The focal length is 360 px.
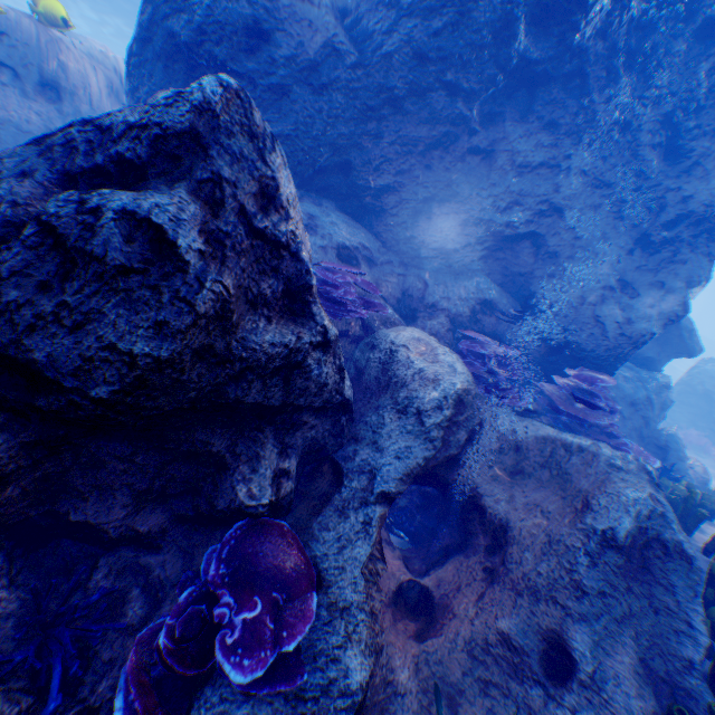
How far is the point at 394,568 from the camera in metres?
4.39

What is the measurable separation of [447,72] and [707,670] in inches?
343

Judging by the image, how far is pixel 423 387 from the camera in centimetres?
417

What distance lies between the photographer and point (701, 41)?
648 centimetres

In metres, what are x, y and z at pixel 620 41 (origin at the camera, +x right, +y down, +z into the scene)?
(4.61, -5.53, 6.27)

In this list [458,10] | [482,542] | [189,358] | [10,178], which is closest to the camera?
[189,358]

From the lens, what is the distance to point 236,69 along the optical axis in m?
5.84

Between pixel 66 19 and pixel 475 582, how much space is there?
12.7 metres

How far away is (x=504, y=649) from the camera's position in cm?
346

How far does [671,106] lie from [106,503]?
1089cm

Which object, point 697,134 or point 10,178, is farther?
point 697,134

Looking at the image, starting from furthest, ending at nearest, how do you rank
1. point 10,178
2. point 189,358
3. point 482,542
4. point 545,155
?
point 545,155 → point 482,542 → point 10,178 → point 189,358

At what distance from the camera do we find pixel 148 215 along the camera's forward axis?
2008mm

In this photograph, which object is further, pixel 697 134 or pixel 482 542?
pixel 697 134

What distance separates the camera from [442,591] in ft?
13.7

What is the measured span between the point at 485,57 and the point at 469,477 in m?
6.83

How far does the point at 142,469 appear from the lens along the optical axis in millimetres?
2719

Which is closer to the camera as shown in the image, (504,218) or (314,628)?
(314,628)

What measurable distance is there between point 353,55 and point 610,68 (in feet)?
15.2

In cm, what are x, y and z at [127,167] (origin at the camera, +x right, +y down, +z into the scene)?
(-149, -124, 232)

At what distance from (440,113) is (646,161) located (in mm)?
4466

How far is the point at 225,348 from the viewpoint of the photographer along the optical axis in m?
2.30

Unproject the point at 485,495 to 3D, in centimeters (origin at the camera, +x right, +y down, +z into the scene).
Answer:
(162, 175, 452)
